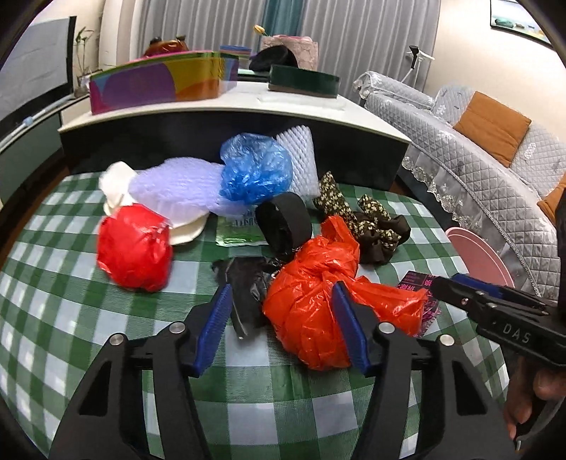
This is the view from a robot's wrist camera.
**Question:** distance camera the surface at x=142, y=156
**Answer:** 25.8 cm

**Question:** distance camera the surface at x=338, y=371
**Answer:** 13.4 cm

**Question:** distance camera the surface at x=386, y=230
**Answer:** 21.1 cm

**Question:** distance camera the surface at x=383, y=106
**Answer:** 111.2 cm

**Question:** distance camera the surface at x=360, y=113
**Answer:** 34.6 cm

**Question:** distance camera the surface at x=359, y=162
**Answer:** 29.1 cm

